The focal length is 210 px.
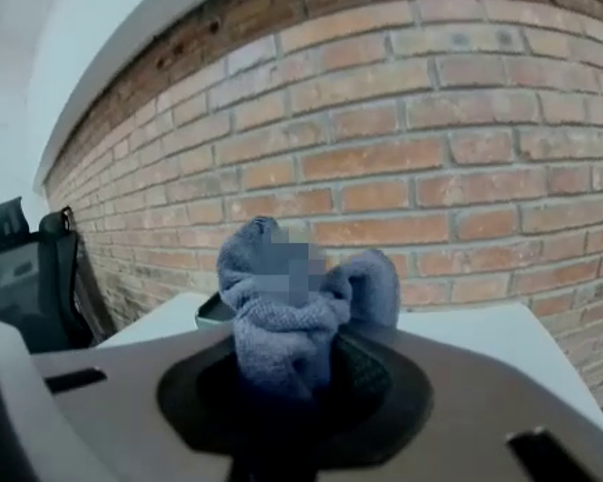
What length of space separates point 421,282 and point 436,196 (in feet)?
0.494

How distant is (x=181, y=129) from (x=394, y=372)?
556mm

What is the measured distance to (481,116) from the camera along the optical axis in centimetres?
22.3

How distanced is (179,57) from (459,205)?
0.678 m

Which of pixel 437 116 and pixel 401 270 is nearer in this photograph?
pixel 437 116

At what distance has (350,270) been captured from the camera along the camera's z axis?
0.317ft

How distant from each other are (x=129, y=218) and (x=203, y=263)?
0.374 m

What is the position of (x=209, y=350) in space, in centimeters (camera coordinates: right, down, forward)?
(-3.3, 4.1, 7.0)

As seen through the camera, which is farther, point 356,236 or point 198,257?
point 198,257

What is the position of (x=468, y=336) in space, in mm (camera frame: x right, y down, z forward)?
(264, 161, 275)

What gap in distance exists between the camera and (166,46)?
344mm

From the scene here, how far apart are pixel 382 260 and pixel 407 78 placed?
315 mm

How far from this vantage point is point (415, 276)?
13.43 inches

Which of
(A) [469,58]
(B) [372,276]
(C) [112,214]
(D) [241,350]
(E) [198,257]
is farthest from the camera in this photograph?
(C) [112,214]

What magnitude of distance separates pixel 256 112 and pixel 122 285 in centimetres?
95.5

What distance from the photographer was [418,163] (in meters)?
0.282

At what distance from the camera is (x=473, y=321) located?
297 mm

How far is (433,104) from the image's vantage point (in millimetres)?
243

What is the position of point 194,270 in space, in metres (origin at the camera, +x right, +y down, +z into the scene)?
(-0.288, 0.084, 0.531)

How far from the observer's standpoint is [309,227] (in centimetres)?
37.8

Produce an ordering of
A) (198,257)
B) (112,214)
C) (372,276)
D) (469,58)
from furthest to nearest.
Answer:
(112,214), (198,257), (469,58), (372,276)

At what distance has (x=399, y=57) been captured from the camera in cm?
23.1

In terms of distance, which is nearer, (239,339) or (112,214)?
(239,339)
